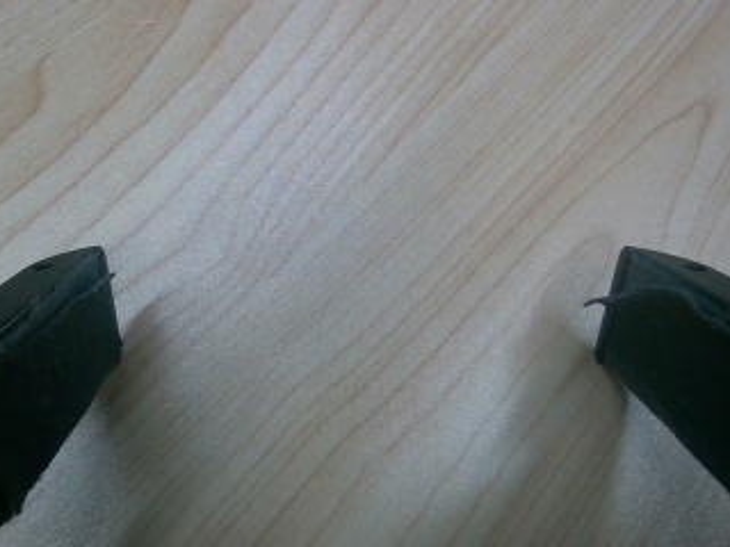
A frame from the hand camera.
**Can you see whether the point at [676, 229] or the point at [685, 263] is farther from the camera? Use a full sentence.**
Ranking the point at [676, 229] and the point at [685, 263] by depth, the farther comes out as the point at [676, 229].

**Say the depth of the point at [509, 331]. Use a full sentence.**
From the viewpoint of this photo, the point at [509, 331] is 10.0cm away.

**Straight-line distance, the point at [404, 235] to the point at [676, 229]? Use a full sentence.**
distance from the point at [404, 235] to the point at [676, 229] is roughly 5.9cm

